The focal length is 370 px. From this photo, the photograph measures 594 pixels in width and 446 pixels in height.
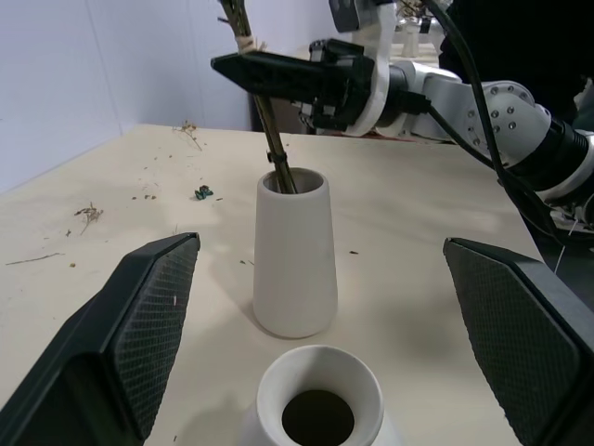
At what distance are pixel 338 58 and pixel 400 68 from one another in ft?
0.223

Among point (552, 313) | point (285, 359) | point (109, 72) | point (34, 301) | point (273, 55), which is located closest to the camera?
point (552, 313)

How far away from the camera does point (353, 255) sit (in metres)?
0.422

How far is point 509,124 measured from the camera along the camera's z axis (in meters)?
0.286

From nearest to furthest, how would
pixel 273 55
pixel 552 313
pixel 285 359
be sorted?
1. pixel 552 313
2. pixel 285 359
3. pixel 273 55

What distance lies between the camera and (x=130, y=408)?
0.207 ft

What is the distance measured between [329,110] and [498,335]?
0.214 metres

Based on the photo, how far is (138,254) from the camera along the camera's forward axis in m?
0.079

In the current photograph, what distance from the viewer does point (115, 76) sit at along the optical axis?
0.736 m

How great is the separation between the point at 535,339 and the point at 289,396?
132mm

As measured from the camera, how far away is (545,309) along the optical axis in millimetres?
64

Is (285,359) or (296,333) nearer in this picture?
(285,359)

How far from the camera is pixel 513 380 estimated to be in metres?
0.071

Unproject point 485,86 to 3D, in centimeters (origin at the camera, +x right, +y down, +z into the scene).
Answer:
(15.0, -10.9, 28.9)

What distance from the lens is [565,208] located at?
1.062 feet

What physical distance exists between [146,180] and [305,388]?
540 millimetres

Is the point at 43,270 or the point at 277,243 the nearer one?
the point at 277,243

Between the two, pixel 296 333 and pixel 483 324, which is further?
pixel 296 333

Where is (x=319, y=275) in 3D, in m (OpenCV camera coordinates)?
(0.019, 0.042, 0.304)

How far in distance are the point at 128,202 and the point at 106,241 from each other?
10.7 cm

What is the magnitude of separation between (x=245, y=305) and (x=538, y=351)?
318 millimetres

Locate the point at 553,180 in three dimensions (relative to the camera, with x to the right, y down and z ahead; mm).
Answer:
(216, -37, 305)

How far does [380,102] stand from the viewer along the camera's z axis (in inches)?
10.27
